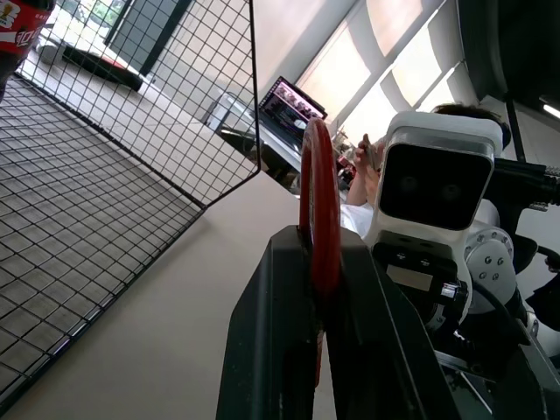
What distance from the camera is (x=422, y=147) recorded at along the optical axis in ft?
0.46

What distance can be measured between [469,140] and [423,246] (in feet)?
0.17

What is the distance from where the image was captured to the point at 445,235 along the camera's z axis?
0.16m

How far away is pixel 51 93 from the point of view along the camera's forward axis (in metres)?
0.35

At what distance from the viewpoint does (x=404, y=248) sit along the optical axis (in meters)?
0.16

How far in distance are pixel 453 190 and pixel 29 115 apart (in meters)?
0.33

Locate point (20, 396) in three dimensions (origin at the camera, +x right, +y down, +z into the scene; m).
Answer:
(-0.098, 0.071, 0.130)

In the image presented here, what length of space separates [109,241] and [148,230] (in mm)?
41

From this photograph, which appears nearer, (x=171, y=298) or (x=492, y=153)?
(x=492, y=153)

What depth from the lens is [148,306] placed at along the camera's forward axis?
8.21 inches

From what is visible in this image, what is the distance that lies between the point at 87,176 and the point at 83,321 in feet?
0.48

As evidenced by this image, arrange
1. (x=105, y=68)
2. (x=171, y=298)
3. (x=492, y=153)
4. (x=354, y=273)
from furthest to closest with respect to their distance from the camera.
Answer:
1. (x=105, y=68)
2. (x=171, y=298)
3. (x=492, y=153)
4. (x=354, y=273)

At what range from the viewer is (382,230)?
17.6cm

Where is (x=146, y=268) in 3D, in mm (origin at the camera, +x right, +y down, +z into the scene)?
(-88, 38, 228)

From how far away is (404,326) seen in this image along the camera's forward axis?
6.1cm

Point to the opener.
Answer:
(320, 210)

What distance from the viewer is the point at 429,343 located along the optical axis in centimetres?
6.0

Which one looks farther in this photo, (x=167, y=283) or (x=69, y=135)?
(x=69, y=135)
